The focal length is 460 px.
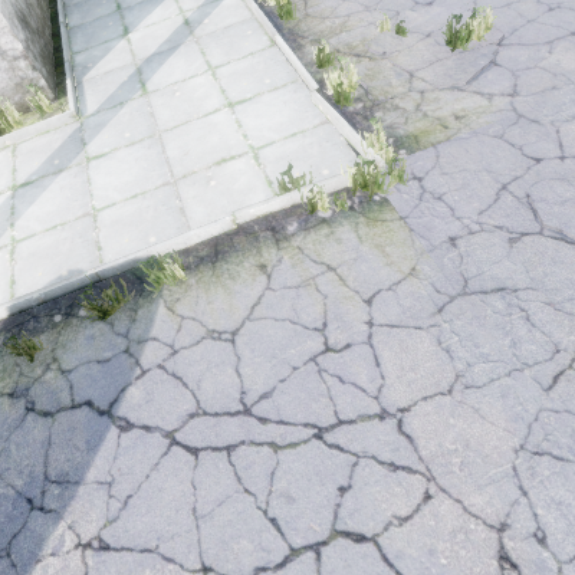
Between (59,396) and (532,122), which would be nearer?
(59,396)

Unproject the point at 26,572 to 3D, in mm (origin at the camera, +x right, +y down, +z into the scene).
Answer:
(-1891, 2056, 3247)

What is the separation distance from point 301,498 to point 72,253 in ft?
11.5

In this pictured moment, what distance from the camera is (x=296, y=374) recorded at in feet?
12.4

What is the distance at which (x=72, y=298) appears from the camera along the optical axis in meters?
4.59

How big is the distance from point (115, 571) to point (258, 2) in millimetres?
7841

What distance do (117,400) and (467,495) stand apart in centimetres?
279

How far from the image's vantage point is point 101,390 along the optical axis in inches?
156

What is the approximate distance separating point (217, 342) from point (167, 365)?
0.48 m

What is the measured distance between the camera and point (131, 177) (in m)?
5.49

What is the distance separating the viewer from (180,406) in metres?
3.77

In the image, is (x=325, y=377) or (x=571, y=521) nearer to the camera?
(x=571, y=521)

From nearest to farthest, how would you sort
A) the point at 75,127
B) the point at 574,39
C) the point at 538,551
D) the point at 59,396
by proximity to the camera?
the point at 538,551 → the point at 59,396 → the point at 574,39 → the point at 75,127

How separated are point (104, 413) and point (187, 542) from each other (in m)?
1.28

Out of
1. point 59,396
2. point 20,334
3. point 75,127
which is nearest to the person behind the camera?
point 59,396

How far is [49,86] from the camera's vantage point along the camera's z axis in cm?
659

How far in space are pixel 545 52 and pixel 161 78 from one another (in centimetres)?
499

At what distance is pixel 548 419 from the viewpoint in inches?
130

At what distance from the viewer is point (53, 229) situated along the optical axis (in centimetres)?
520

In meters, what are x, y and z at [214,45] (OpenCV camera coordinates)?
(-1.12, -3.67, 6.87)

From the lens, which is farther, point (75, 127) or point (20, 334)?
point (75, 127)

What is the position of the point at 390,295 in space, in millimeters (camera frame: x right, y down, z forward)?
(876, 66, 4044)

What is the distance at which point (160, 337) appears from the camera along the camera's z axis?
4.17 metres
